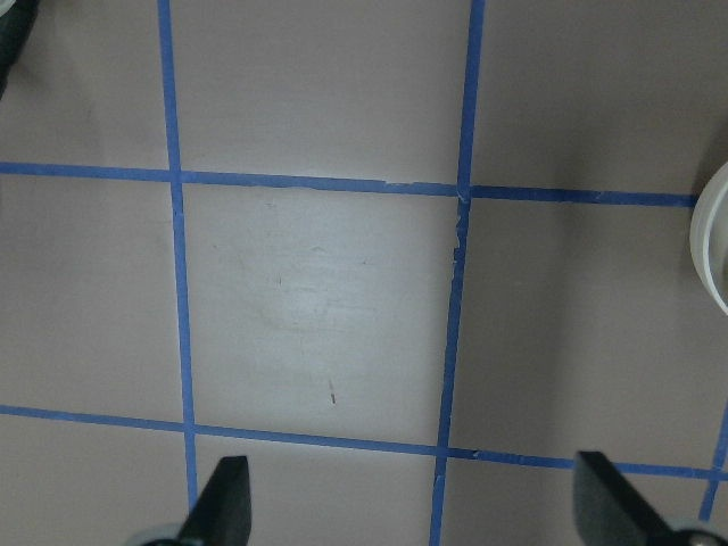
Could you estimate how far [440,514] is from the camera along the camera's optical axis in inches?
19.95

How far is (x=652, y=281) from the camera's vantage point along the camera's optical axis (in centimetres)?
42.7

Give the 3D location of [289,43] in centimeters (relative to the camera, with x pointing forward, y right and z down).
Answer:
(40.6, -6.0, -17.8)

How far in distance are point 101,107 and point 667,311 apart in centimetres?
49.5

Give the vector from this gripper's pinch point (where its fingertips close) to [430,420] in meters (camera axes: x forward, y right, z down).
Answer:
(0.321, 0.045, 0.075)

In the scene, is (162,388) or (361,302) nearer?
(361,302)

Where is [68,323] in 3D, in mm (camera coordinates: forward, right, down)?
(492, -278, 45)

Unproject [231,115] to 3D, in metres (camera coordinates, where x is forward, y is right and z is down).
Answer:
(0.426, -0.109, -0.129)

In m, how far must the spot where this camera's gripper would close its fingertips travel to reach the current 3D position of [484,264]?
0.298

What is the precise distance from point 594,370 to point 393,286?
18.7 cm

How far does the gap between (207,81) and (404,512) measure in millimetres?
427

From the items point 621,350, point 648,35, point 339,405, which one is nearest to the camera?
point 648,35

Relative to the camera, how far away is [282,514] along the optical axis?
1.723 ft

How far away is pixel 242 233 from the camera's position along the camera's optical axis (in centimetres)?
45.2

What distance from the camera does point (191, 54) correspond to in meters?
0.416

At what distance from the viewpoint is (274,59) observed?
0.411m

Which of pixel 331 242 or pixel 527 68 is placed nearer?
pixel 527 68

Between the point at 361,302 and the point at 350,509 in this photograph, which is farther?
the point at 350,509

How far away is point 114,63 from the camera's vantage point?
0.424 meters

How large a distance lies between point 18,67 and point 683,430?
25.25 inches

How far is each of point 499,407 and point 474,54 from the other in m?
0.297

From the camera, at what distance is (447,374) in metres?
0.468

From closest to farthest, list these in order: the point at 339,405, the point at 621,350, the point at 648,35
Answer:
the point at 648,35
the point at 621,350
the point at 339,405

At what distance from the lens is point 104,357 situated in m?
0.498

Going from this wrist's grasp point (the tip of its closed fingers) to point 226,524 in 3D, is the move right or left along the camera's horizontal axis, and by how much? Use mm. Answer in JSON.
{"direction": "left", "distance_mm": 45}

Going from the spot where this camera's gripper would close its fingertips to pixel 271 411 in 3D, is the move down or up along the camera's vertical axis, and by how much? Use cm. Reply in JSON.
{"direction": "down", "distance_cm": 7.0}

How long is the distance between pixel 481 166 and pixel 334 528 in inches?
14.73
